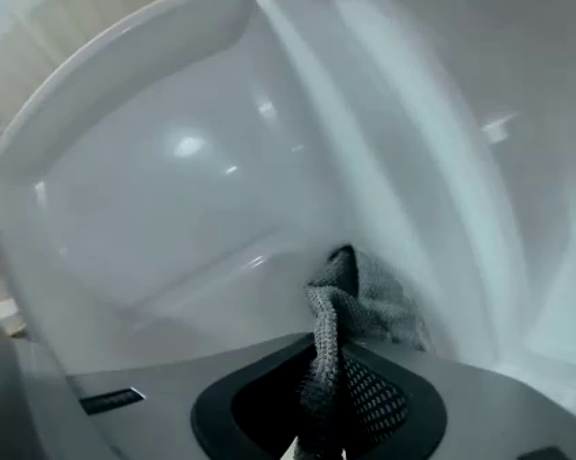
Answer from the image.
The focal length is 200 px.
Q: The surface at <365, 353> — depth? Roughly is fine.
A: Around 7cm.
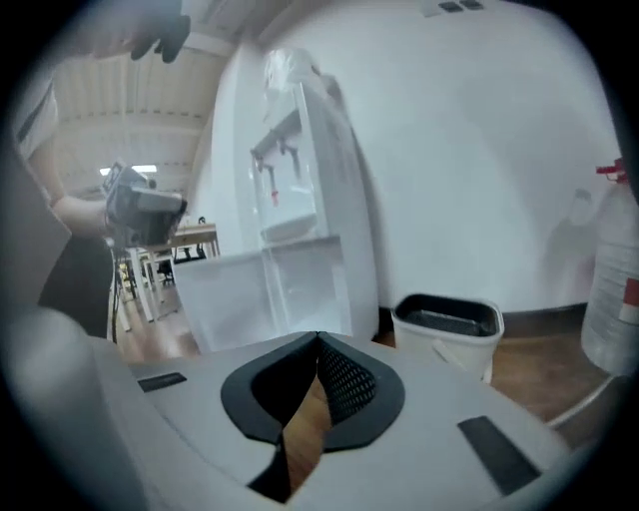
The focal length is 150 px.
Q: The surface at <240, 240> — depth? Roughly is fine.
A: Around 74cm.
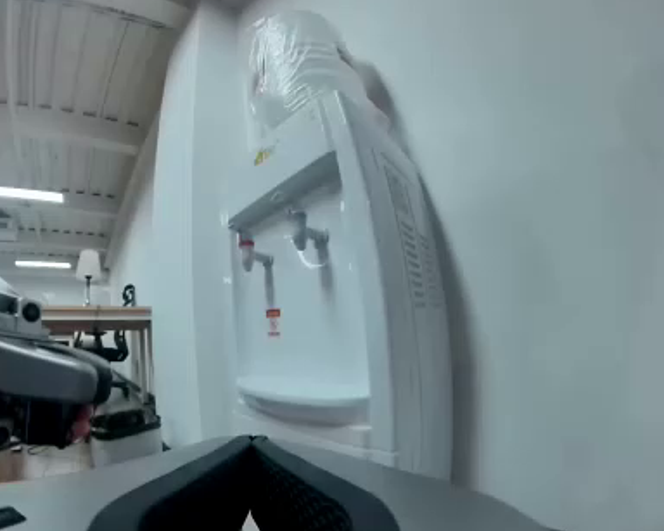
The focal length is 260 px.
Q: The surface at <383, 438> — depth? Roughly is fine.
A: Around 24cm.
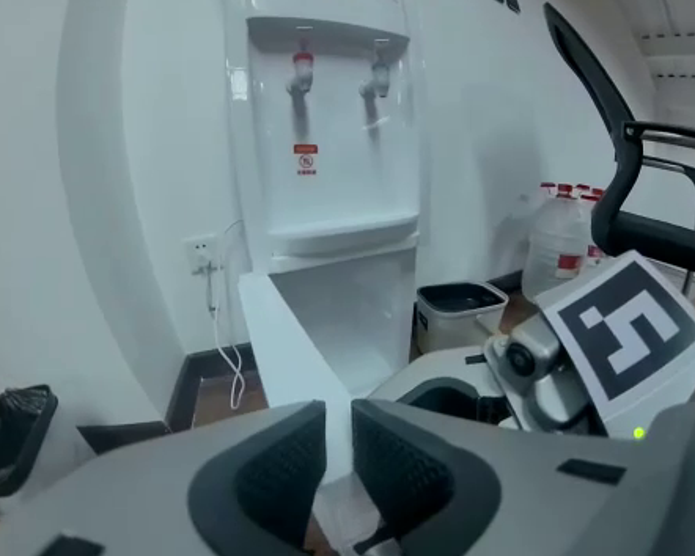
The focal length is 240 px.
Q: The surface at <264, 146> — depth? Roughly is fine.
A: Around 28cm.
